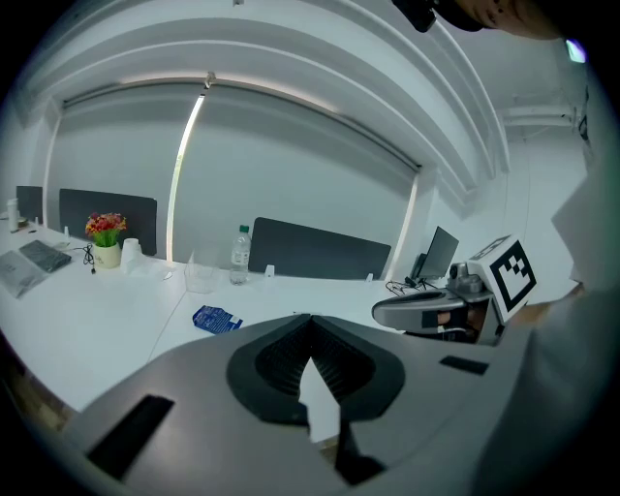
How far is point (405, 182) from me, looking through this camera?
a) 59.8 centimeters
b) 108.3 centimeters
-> b)
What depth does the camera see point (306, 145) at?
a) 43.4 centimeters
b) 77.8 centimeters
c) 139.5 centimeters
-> b)
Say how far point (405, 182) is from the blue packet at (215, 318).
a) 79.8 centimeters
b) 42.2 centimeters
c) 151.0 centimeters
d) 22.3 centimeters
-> c)
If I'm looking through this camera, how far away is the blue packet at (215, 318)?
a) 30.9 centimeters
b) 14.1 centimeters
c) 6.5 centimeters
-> a)
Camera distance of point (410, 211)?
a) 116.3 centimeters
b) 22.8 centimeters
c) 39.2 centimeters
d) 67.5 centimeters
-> a)
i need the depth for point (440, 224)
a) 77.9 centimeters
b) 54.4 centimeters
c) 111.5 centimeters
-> c)
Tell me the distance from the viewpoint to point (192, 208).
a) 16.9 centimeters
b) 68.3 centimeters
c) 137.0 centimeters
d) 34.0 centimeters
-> b)
